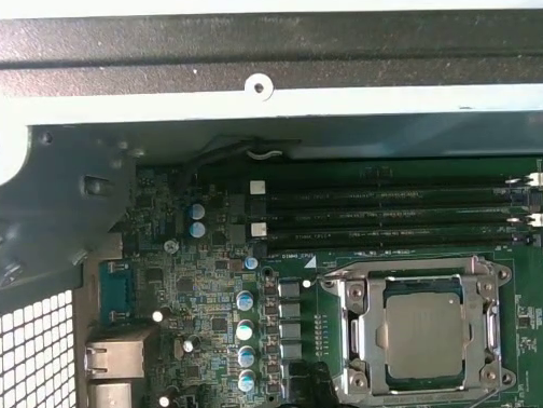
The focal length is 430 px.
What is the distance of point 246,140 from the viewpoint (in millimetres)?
184

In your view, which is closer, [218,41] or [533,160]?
[218,41]

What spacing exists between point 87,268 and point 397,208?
156mm

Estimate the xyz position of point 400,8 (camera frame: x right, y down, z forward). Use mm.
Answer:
(24, -37, 79)

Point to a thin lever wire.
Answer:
[472, 406]

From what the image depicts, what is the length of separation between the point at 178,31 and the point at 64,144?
62mm

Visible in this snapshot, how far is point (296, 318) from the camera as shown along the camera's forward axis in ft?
0.719

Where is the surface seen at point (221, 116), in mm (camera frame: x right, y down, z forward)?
(-9, -16, 77)

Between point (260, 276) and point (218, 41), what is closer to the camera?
point (218, 41)

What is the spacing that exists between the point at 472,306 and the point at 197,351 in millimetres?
144

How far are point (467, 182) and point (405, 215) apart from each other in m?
0.038

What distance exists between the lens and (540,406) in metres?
0.224

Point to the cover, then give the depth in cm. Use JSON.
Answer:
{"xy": [364, 318], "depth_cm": 21.6}

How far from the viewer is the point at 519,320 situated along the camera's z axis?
0.739ft

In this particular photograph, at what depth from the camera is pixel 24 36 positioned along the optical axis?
0.075m

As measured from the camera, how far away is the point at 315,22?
75mm

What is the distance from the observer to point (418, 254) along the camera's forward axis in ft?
0.736

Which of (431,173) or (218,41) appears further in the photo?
(431,173)

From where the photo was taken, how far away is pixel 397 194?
224 mm

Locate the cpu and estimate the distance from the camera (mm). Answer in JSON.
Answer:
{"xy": [425, 335], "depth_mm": 216}
